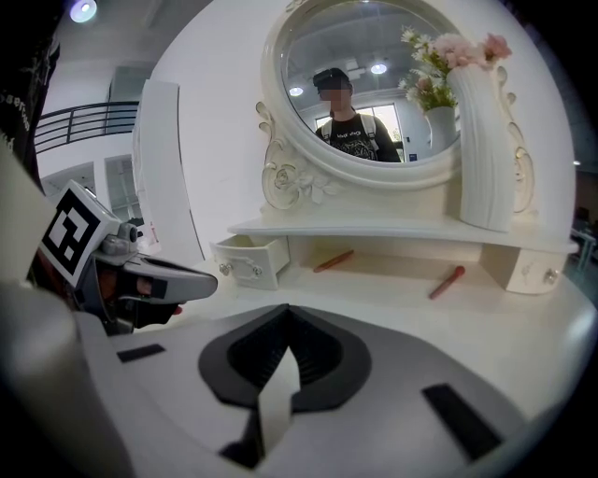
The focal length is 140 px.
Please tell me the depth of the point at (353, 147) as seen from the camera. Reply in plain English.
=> In this image, the depth of the point at (353, 147) is roughly 9.5 in.
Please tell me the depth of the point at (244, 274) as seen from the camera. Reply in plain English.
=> In this image, the depth of the point at (244, 274) is roughly 9.0 in.
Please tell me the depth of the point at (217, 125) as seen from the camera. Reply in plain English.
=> In this image, the depth of the point at (217, 125) is roughly 16.6 in.
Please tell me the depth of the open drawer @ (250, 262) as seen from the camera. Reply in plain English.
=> In this image, the depth of the open drawer @ (250, 262) is roughly 8.4 in.
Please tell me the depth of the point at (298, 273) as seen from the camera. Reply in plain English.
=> In this image, the depth of the point at (298, 273) is roughly 10.4 in.
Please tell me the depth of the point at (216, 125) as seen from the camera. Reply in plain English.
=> In this image, the depth of the point at (216, 125) is roughly 16.7 in.
